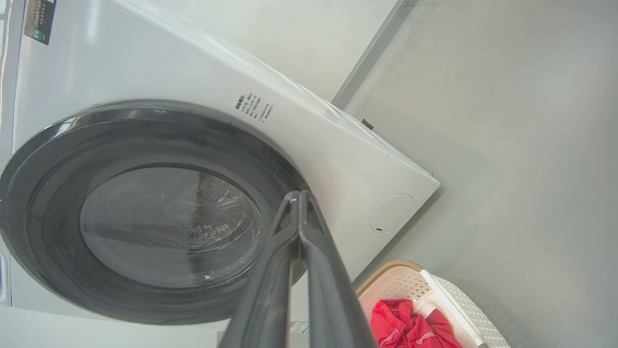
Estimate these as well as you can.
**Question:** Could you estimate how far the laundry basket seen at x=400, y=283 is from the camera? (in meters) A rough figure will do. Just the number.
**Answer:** 0.48

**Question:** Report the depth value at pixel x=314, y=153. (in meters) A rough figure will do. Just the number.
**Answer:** 0.41

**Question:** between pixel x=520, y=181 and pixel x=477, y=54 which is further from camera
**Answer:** pixel x=477, y=54

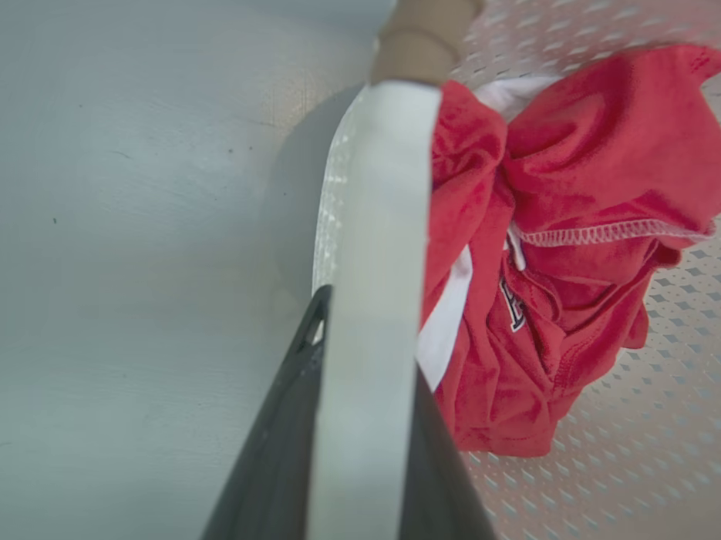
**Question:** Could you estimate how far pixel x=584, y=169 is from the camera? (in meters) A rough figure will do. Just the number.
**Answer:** 0.15

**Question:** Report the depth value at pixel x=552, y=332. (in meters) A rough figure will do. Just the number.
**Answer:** 0.18

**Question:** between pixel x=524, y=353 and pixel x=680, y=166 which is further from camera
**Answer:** pixel x=524, y=353

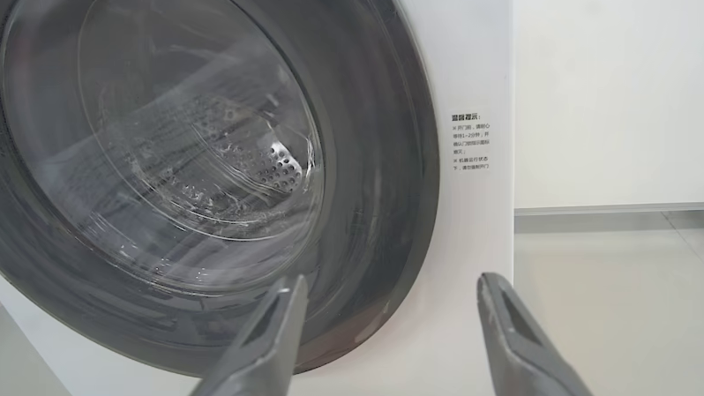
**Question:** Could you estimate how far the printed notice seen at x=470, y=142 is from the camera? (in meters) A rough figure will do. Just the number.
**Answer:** 0.37

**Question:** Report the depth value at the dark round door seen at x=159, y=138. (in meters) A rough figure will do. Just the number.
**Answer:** 0.48

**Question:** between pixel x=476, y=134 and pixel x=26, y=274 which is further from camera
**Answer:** pixel x=26, y=274

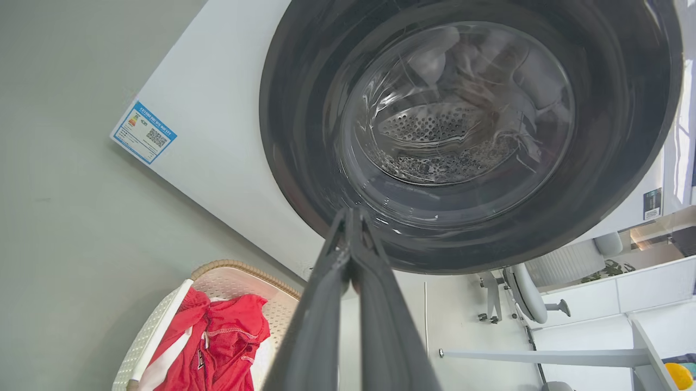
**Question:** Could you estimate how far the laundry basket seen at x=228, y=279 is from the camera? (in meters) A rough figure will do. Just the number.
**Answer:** 0.45

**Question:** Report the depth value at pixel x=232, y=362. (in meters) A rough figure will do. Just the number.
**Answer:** 0.42

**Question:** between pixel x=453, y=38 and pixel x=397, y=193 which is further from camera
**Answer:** pixel x=397, y=193

